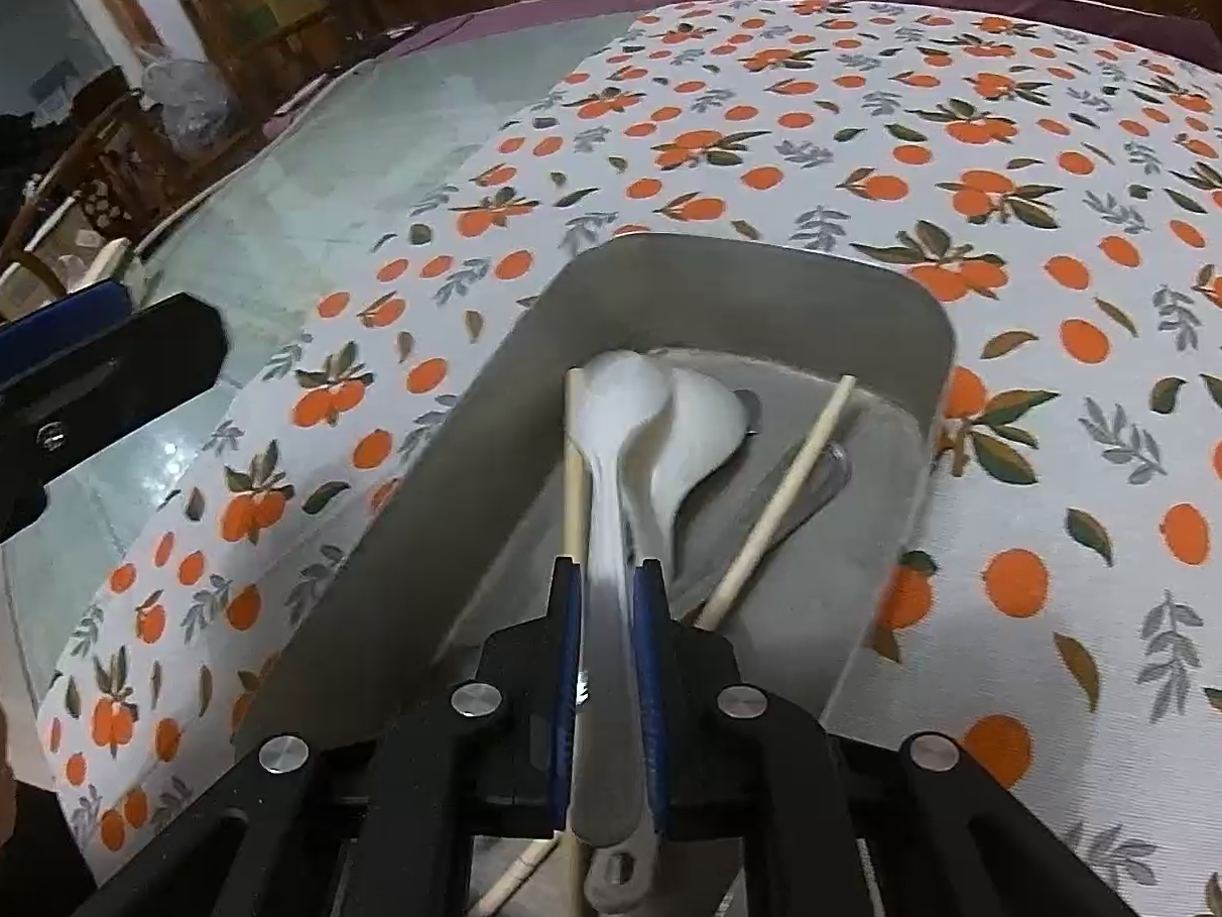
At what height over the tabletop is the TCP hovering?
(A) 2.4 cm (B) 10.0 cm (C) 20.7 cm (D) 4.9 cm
D
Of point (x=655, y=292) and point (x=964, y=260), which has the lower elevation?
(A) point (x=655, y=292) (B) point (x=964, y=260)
B
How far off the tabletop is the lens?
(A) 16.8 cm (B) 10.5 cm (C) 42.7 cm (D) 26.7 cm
A
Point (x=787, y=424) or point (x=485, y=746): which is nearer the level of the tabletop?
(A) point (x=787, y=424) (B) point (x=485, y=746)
A
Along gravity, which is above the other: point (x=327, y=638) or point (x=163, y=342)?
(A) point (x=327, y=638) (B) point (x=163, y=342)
B
